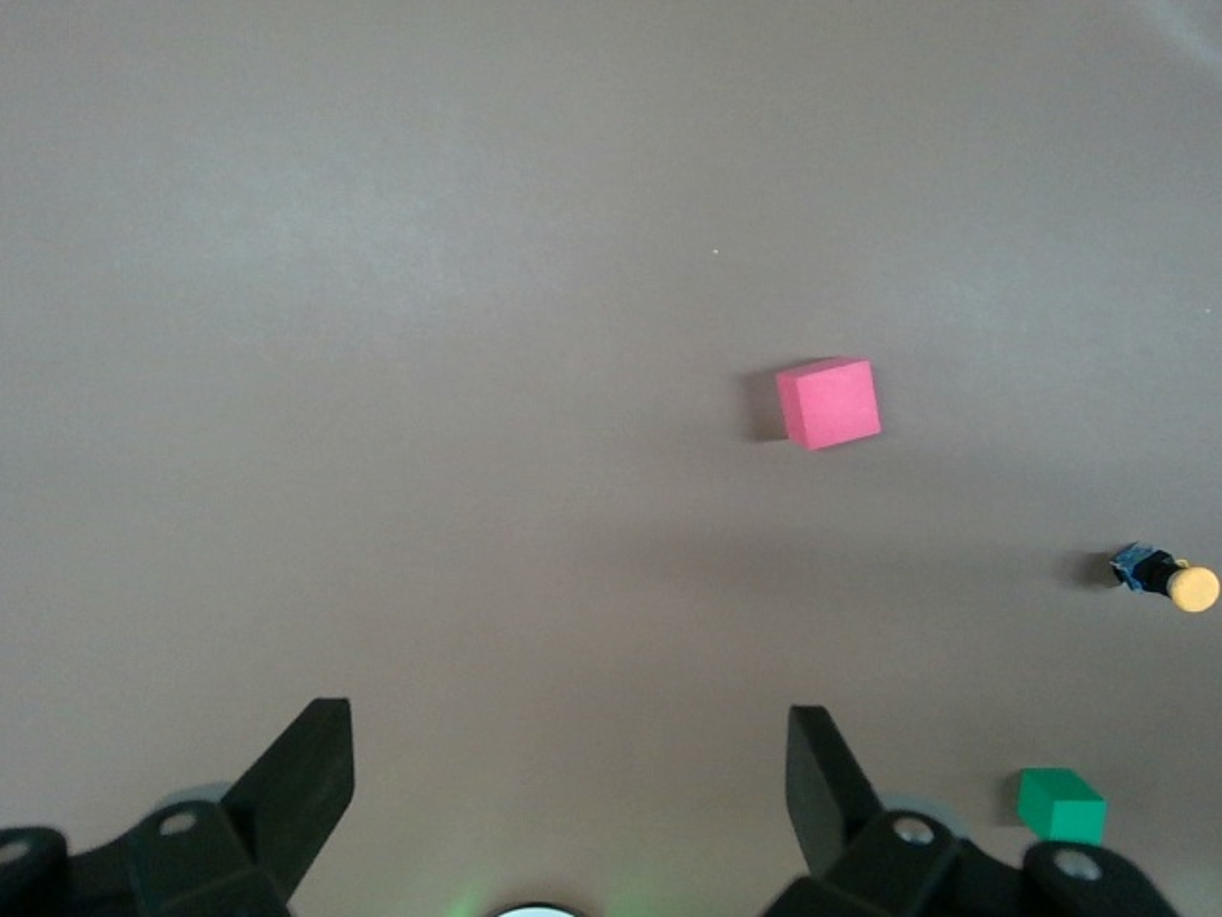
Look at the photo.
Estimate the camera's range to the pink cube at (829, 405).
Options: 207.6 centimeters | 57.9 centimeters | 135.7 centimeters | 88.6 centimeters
57.9 centimeters
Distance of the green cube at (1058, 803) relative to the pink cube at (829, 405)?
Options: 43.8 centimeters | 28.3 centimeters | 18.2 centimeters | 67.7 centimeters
43.8 centimeters
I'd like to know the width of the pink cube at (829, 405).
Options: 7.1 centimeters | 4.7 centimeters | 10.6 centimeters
7.1 centimeters
